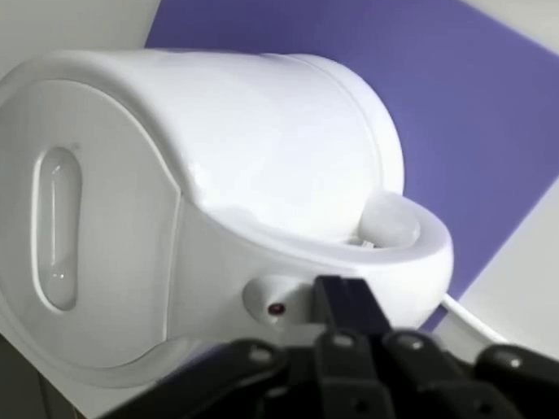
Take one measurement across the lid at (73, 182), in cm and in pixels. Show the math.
Physical size ~ 10.4 cm
Edge pixels: (67, 363), (77, 83)
Size in the image = sqrt((77 - 67)**2 + (363 - 83)**2) = 280 px
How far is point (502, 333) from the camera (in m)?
0.318
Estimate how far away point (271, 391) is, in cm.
11.9
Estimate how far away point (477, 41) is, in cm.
29.4
